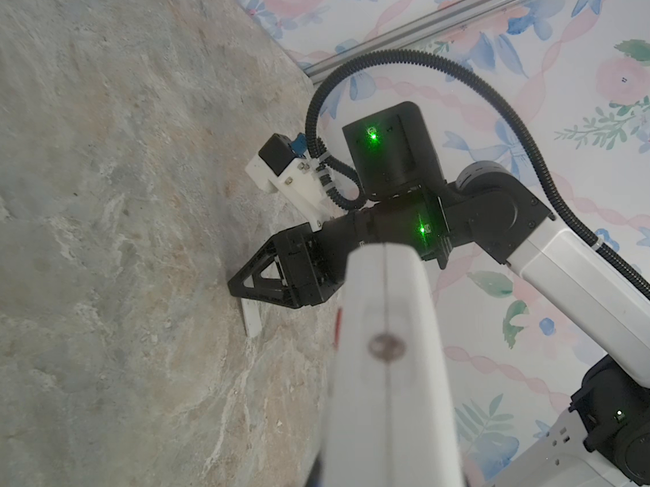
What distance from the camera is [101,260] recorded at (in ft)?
0.932

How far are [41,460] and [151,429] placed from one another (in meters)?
0.069

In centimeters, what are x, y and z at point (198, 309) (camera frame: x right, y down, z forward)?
(-10.5, 5.2, 35.2)

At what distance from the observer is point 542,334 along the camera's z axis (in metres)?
0.682

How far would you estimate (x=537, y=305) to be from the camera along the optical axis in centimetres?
68.6

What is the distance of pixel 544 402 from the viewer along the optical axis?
681 mm

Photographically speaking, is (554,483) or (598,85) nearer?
(554,483)

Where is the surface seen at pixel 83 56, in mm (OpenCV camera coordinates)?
(-176, -131, 312)

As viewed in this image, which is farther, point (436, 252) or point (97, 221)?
point (436, 252)

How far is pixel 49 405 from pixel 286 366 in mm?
249

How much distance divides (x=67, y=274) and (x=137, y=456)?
0.116m

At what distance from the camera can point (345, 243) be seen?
0.347 m

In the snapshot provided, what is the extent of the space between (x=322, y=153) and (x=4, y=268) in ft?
0.753

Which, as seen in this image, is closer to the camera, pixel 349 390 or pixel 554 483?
pixel 349 390

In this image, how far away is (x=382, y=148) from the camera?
31.0cm

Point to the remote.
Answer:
[389, 380]

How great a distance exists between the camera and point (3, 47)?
0.261 m

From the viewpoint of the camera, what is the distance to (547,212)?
0.291 meters
